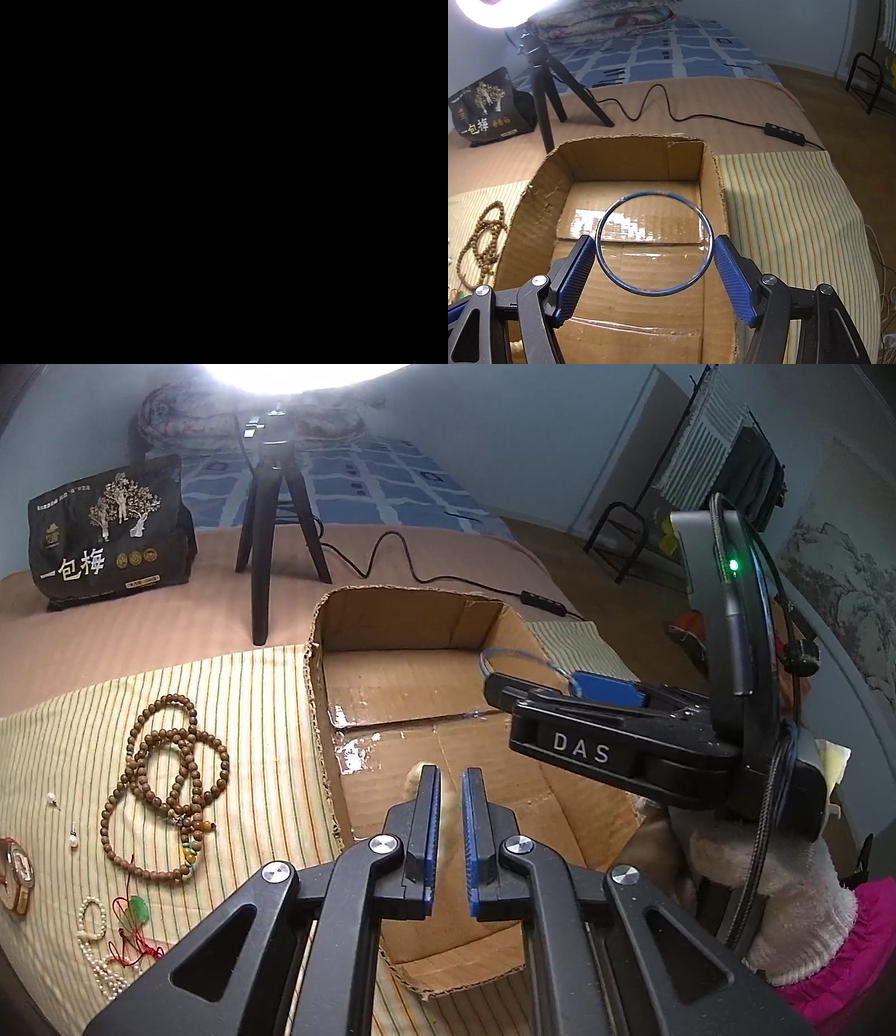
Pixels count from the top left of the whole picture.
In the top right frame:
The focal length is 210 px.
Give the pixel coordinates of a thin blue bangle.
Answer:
(623,284)

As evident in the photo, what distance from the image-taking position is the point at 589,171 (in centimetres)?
23.1

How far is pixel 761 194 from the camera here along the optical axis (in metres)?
0.224

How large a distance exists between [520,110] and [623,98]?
0.203 metres

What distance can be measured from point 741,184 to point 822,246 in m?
0.122

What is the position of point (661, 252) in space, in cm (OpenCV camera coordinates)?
(-0.9, 6.5, 18.9)

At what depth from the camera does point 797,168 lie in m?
0.246

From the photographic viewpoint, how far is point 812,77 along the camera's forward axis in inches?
48.05

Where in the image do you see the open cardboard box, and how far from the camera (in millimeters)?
(534, 195), 176 millimeters

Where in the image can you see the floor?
(861, 166)

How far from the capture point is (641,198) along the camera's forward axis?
22.4 centimetres

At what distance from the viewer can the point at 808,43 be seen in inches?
43.84

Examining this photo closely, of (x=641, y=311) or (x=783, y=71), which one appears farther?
(x=783, y=71)

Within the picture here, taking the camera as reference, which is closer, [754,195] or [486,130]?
[754,195]

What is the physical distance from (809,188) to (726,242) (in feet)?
0.616

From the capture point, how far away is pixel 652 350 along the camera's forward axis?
13.2 cm

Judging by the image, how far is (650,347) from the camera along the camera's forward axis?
0.134m

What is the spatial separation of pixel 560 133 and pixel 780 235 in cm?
36.9

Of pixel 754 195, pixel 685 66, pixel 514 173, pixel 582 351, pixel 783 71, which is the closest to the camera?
pixel 582 351

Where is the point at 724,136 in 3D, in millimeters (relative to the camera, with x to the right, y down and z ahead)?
(76, -66, 295)
